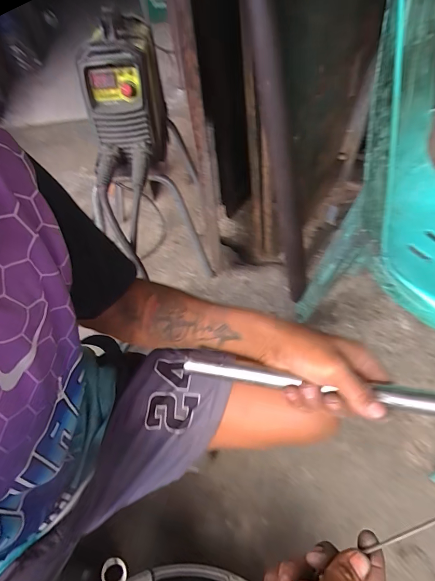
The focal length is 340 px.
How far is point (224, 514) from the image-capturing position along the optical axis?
0.611 m

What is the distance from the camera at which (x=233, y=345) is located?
35.9 centimetres

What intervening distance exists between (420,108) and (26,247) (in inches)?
22.12

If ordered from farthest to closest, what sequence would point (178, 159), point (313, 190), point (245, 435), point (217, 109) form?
1. point (178, 159)
2. point (313, 190)
3. point (217, 109)
4. point (245, 435)

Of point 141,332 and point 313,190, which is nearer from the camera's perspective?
point 141,332

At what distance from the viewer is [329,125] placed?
38.20 inches

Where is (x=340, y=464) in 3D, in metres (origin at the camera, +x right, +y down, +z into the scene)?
(0.236, 0.335, 0.642)

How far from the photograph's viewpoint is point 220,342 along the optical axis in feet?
1.198

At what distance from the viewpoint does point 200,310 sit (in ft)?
1.221

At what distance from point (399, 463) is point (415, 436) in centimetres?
7.1

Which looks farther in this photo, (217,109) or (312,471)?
(217,109)

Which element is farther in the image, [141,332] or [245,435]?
[245,435]

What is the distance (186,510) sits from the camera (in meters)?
0.614

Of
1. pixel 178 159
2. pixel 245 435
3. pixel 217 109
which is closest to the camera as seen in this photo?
pixel 245 435

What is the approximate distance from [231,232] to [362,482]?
2.443ft

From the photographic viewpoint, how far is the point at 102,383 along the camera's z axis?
48.4 cm

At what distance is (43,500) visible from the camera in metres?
0.321

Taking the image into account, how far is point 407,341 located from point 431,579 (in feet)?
1.468

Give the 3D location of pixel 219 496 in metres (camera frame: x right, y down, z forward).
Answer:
(0.004, 0.392, 0.628)

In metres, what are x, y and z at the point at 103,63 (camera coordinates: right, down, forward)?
(-0.203, -0.400, 0.604)

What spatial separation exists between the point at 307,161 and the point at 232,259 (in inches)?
13.05

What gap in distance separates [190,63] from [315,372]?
47.0cm

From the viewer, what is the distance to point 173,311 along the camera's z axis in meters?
0.376
